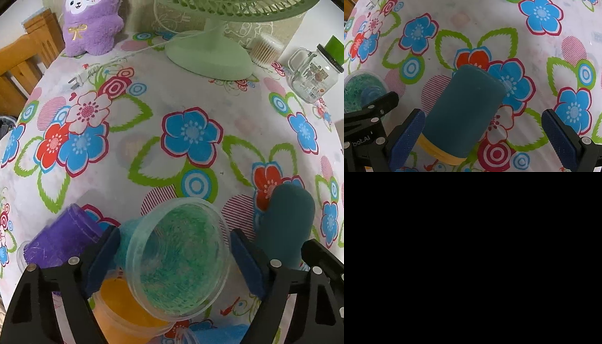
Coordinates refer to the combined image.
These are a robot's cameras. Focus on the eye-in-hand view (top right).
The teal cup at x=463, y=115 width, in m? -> Around 0.064m
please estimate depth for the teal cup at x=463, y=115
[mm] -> Around 139mm
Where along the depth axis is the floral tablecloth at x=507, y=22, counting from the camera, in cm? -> Around 22.2cm
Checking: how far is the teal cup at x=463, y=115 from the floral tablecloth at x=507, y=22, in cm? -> Around 16.0cm
